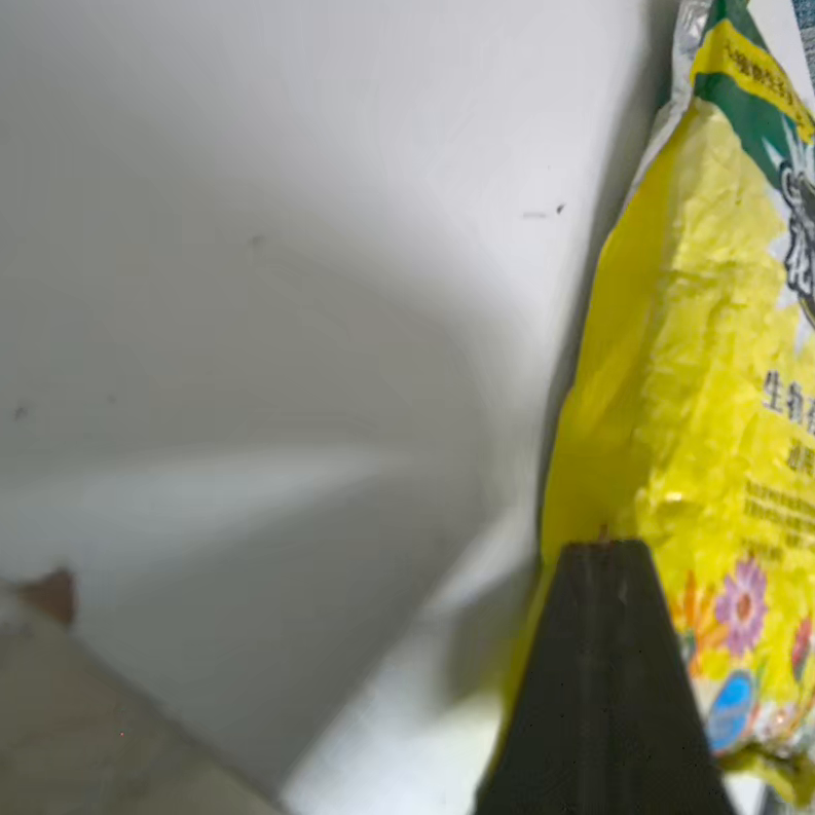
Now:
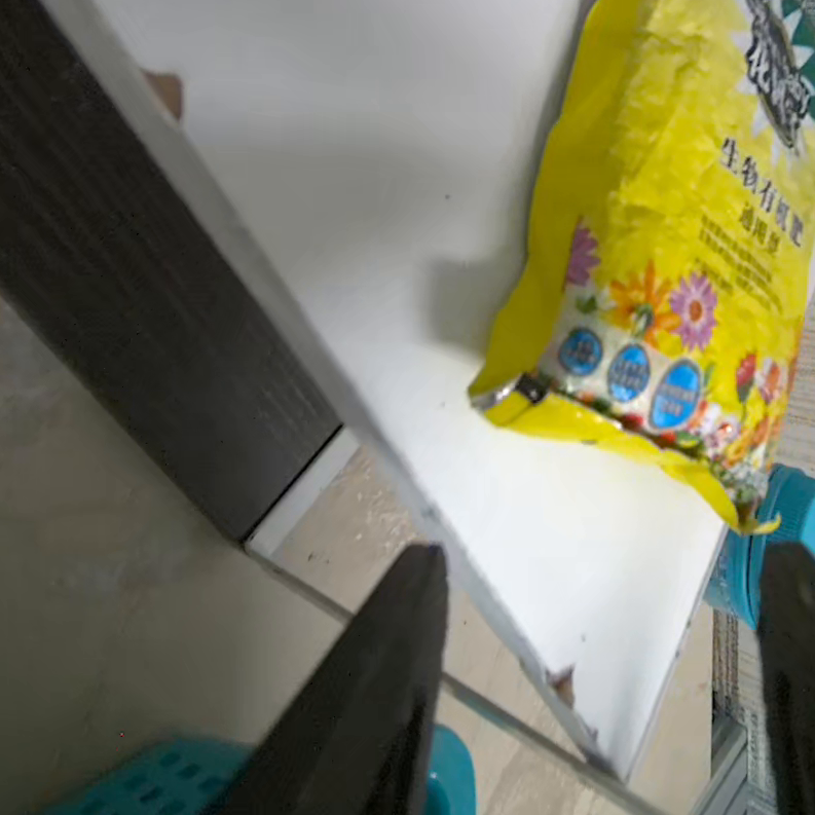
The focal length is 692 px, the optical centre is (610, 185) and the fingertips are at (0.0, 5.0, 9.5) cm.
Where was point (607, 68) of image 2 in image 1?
[628, 321]
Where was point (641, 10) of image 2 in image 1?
[665, 243]
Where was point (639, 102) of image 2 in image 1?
[668, 365]
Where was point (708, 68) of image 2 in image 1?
[745, 298]
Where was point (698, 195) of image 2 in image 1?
[740, 461]
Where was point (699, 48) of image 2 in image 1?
[733, 277]
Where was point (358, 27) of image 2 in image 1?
[320, 380]
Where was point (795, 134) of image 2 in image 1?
out of view
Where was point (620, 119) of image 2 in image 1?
[645, 391]
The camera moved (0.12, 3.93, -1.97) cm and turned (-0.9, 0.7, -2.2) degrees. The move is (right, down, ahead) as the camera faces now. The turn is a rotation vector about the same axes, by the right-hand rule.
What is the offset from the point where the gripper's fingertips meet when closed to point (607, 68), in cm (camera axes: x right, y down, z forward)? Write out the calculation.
In image 1: (628, 321)
Lens distortion: small
Without the rotation = (628, 321) rotated by (0.9, -0.7, 2.2) degrees = (614, 310)
Parallax in y = 310 − 68 = 242 px
Pixels from centre = 310 − 185 = 125 px
Depth = (focal length × move down − pixels from centre × move ahead) / parallax = (692 × 3.93 − 125 × (-1.97)) / 242 = (2719.56 − (-246.25)) / 242 = 2965.81 / 242 = 12.3 cm
Right of the camera = (x − centre x) × depth / focal length = (607 − 610) × 12.3 / 692 = -0.1 cm
Down from the camera = (y − centre y) × depth / focal length = (68 − 185) × 12.3 / 692 = -2.1 cm
From the fingertips = (right, down, depth) − fingertips = (-0.1, -2.1, 12.3) − (0.0, 5.0, 9.5) = (-0.1, -7.1, 2.8) cm
Would the fingertips close on that exact spot? no
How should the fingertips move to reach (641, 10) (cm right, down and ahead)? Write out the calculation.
In image 1: (665, 243)
Lens distortion: small
Without the rotation = (665, 243) rotated by (0.9, -0.7, 2.2) degrees = (654, 234)
Parallax in y = 234 − 10 = 224 px
Pixels from centre = 234 − 185 = 49 px
Depth = (focal length × move down − pixels from centre × move ahead) / parallax = (692 × 3.93 − 49 × (-1.97)) / 224 = (2719.56 − (-96.53)) / 224 = 2816.09 / 224 = 12.6 cm
Right of the camera ≈ 0.6 cm
Down from the camera ≈ -3.0 cm
From the fingertips = (right, down, depth) − fingertips = (0.6, -3.0, 12.6) − (0.0, 5.0, 9.5) = (0.6, -8.0, 3.1) cm
Would the fingertips close on that exact spot? no
